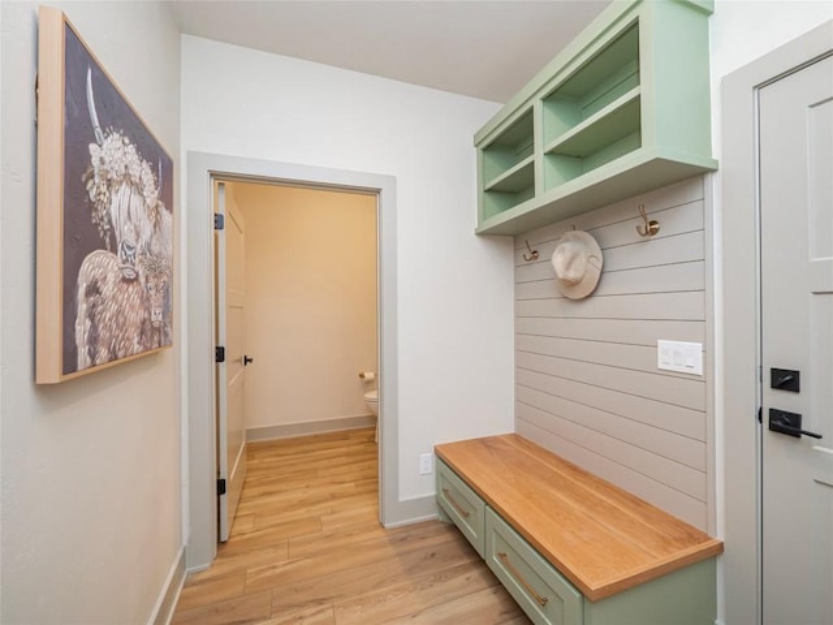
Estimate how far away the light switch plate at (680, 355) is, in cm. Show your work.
Endpoints: (657, 357), (703, 357)
Actual span ≈ 17.2 cm
Span in pixels = 703 − 657 = 46 px
Focal length ≈ 350 px
Depth = focal length × actual span ÷ span in pixels = 350 × 17.2 ÷ 46 = 130.9 cm
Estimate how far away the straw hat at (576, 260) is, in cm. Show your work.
Endpoints: (576, 229), (576, 300)
Actual span ≈ 34.2 cm
Span in pixels = 300 − 229 = 71 px
Depth = focal length × actual span ÷ span in pixels = 350 × 34.2 ÷ 71 = 168.6 cm
